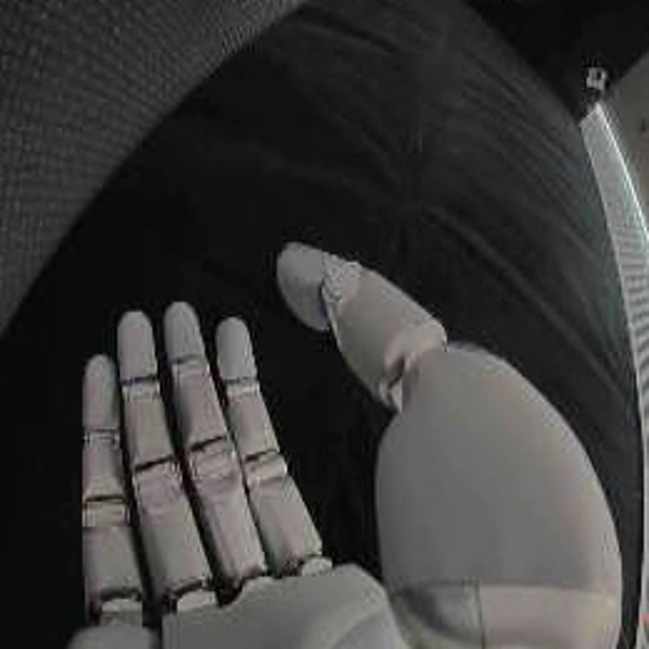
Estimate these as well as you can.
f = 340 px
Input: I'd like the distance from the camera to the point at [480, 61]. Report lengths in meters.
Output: 1.510 meters
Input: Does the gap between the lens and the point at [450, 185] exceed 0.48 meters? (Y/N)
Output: Y
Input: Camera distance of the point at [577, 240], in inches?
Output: 49.9 inches
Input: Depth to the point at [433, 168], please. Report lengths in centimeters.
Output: 104.2 centimeters
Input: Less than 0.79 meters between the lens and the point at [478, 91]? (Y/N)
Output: N
